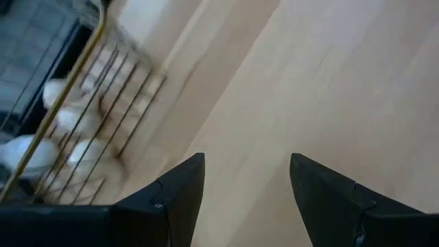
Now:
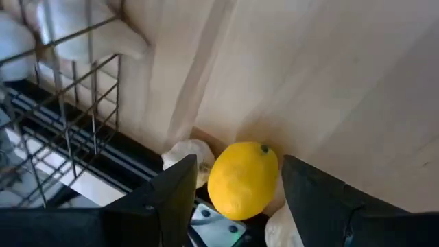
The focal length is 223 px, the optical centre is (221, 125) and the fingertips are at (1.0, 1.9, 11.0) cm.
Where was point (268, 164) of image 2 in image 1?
out of view
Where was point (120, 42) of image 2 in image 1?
[110, 169]
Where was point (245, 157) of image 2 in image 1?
out of view
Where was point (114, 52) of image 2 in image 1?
[104, 174]
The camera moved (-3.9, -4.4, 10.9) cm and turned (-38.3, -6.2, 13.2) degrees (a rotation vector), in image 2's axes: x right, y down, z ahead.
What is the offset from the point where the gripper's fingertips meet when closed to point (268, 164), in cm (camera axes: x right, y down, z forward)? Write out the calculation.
In image 1: out of view, so can't triangulate
Depth by eye ≈ 15.4 cm
Right of the camera = (x − centre x) × depth ÷ focal length = (268 − 221) × 15.4 ÷ 223 = 3.2 cm
Down from the camera = (y − centre y) × depth ÷ focal length = (164 − 125) × 15.4 ÷ 223 = 2.7 cm
From the fingertips = (right, down, depth) − fingertips = (3.2, 2.7, 15.4) − (1.0, 1.9, 11.0) = (2.2, 0.8, 4.4) cm
Is that point where the fingertips would close? no
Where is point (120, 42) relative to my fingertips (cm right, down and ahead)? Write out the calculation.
In image 1: (110, 169)
Lens distortion: small
Without the rotation = (110, 169) rotated by (38.3, 6.2, -13.2) degrees = (129, 37)
Shift in x = 129 − 120 = 9 px, too small to triangulate
Depth by eye ≈ 15.2 cm
Right of the camera = (x − centre x) × depth ÷ focal length = (120 − 221) × 15.2 ÷ 223 = -6.9 cm
Down from the camera = (y − centre y) × depth ÷ focal length = (42 − 125) × 15.2 ÷ 223 = -5.7 cm
From the fingertips = (right, down, depth) − fingertips = (-6.9, -5.7, 15.2) − (1.0, 1.9, 11.0) = (-7.9, -7.6, 4.2) cm
Is that point where the fingertips would close? no
